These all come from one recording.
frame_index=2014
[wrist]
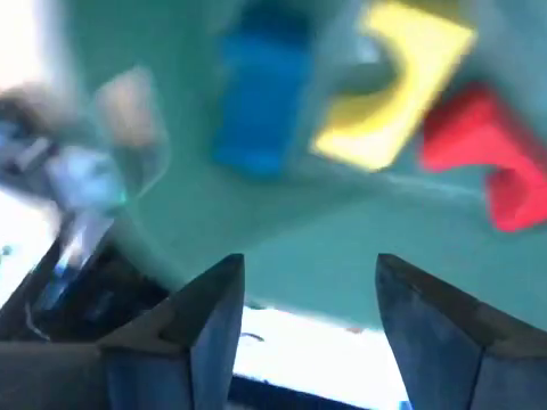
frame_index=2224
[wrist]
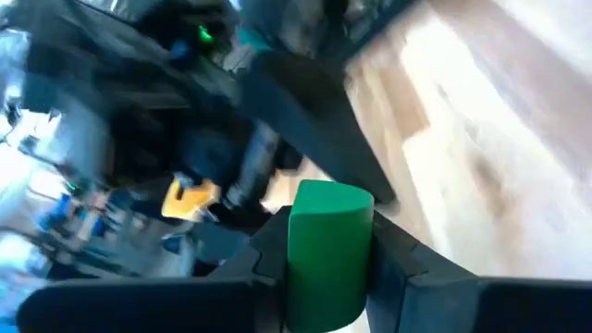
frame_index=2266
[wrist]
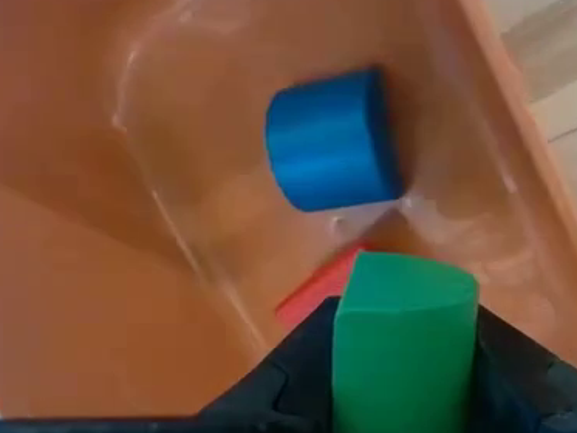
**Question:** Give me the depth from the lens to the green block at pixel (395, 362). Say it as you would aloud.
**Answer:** seven centimetres

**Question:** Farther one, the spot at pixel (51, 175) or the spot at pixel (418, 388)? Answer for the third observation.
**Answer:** the spot at pixel (51, 175)

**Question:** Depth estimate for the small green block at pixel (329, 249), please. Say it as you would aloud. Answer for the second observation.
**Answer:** seven centimetres

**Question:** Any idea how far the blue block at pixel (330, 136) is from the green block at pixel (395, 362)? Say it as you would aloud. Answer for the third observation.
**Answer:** eight centimetres

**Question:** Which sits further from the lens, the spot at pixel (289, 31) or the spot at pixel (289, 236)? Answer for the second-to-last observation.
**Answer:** the spot at pixel (289, 31)

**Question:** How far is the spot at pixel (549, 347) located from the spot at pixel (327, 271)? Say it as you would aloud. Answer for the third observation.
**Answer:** seven centimetres

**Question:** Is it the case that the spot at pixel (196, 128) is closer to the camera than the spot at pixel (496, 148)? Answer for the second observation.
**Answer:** yes

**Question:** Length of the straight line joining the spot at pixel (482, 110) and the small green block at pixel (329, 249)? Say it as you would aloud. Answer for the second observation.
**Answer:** twenty-three centimetres

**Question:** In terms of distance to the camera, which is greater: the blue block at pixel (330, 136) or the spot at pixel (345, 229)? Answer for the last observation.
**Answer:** the spot at pixel (345, 229)

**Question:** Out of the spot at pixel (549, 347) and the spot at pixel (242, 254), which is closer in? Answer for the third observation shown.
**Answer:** the spot at pixel (549, 347)

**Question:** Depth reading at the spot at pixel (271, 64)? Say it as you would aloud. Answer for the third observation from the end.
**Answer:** thirteen centimetres

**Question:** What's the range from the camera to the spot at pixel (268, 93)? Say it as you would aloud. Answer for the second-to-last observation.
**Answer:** twelve centimetres

